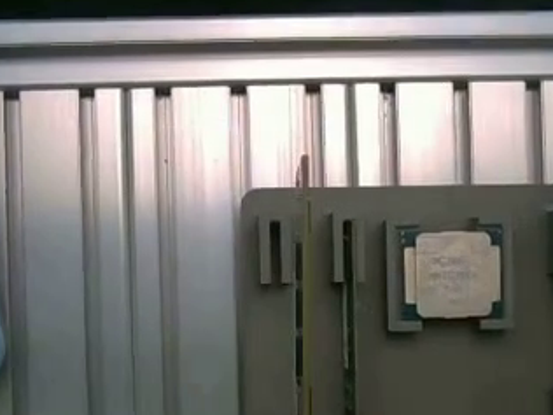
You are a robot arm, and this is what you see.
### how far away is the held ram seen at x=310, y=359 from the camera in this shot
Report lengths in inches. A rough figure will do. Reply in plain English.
I'd say 14 in.

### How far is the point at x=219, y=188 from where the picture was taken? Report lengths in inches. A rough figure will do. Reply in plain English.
Somewhere near 15 in.

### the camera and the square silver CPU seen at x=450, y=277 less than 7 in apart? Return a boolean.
false

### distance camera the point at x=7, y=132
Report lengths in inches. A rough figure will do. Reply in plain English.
Depth: 15 in.

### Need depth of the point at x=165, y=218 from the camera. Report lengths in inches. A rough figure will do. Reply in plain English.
About 15 in.

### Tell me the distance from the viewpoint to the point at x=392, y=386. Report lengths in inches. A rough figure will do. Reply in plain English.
About 14 in.

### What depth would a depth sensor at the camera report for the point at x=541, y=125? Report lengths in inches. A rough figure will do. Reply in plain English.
About 15 in.

